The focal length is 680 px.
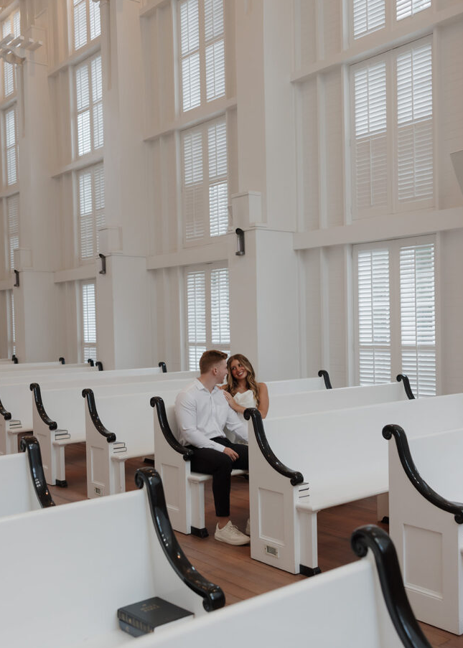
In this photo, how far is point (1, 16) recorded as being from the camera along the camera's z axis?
52.7 ft

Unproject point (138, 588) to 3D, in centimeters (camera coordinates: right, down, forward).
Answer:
(-38, 107, 274)

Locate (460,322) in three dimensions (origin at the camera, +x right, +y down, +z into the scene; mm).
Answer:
(2376, -15, 7055)

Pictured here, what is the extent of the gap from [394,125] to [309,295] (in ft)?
7.57

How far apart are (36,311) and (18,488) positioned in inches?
447

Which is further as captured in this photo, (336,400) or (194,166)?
(194,166)

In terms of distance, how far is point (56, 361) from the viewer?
14.5m

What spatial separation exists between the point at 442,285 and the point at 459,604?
4227 mm

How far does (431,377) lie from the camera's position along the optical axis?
7338 millimetres

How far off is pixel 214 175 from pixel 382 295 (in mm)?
3767

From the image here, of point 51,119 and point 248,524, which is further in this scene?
point 51,119

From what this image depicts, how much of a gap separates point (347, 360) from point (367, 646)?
6416 millimetres

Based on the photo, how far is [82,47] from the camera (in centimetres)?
1313

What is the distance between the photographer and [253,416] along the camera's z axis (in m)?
4.65

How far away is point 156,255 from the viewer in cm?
1144

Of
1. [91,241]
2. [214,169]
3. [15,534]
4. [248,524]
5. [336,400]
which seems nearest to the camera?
[15,534]

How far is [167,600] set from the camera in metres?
2.69

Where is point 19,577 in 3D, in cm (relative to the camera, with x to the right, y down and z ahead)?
(-78, 93, 249)

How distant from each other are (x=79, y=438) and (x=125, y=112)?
6274 millimetres

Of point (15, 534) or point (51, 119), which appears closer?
point (15, 534)

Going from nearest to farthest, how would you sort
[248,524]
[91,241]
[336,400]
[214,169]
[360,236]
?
[248,524] → [336,400] → [360,236] → [214,169] → [91,241]

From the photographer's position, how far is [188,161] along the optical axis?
432 inches

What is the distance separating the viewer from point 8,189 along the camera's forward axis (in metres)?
16.5
